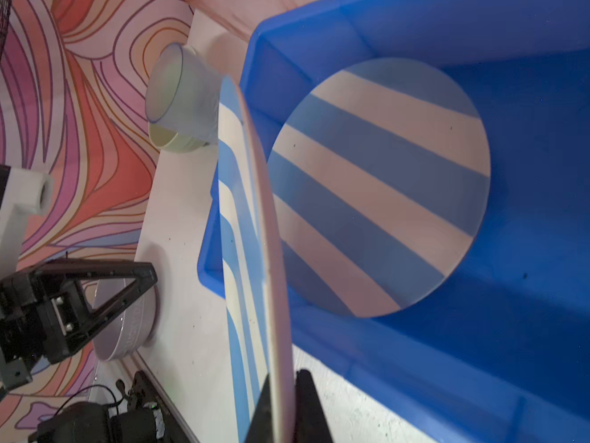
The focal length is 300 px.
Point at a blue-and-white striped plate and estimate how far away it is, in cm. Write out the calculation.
Position in the image: (379, 164)
Edges: (362, 62), (404, 308)
Span in pixels = sqrt((404 - 362)**2 + (308 - 62)**2) = 250 px
True span ~ 19.1 cm
Distance = focal length * true span / span in pixels = 300 * 19.1 / 250 = 22.9 cm
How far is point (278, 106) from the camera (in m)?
0.32
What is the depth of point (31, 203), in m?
0.23
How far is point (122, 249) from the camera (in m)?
0.68
